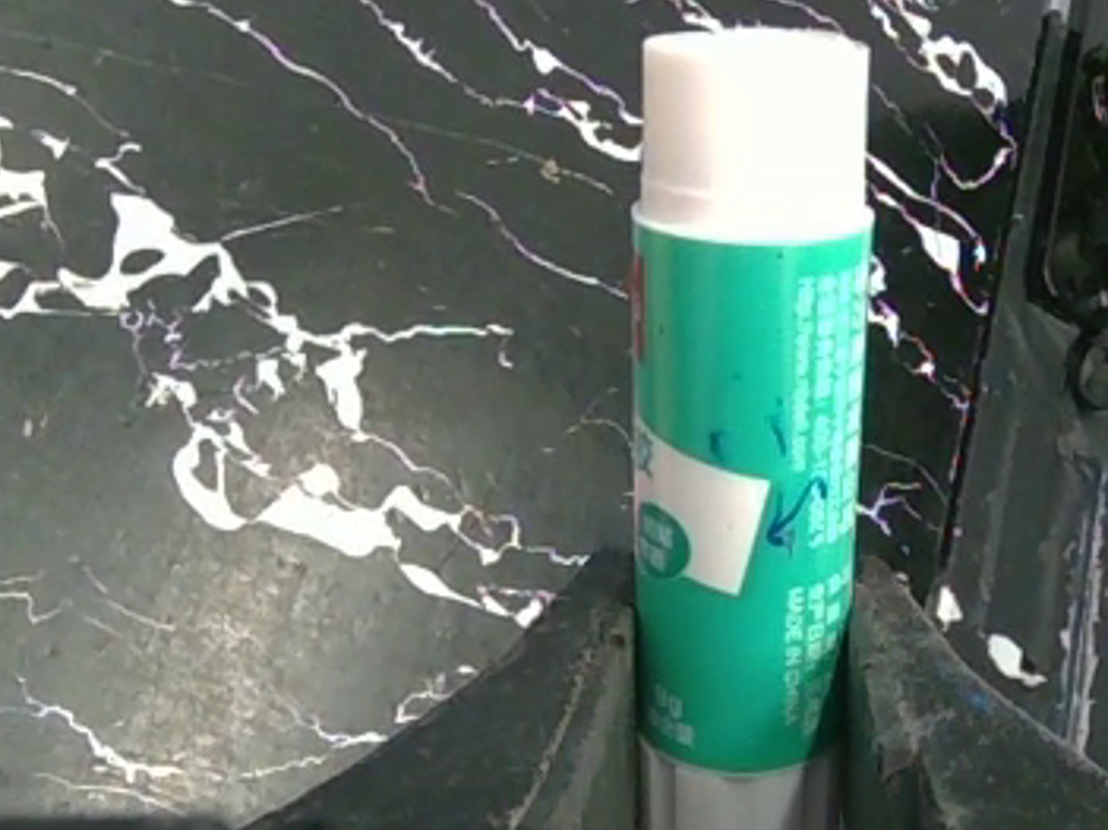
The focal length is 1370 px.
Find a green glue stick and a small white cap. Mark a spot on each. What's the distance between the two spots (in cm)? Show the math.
Green glue stick: at (752, 168), depth ≈ 10.3 cm
Small white cap: at (733, 825), depth ≈ 12.1 cm
Offset across the image ≈ 5.5 cm
Depth offset = 12.1 - 10.3 = 1.8 cm
Straight-line distance = √(offset across the image² + depth offset²) = √(5.5² + 1.8²) = 5.8 cm
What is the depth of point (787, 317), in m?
0.105
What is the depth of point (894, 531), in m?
0.415
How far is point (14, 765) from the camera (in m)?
0.250
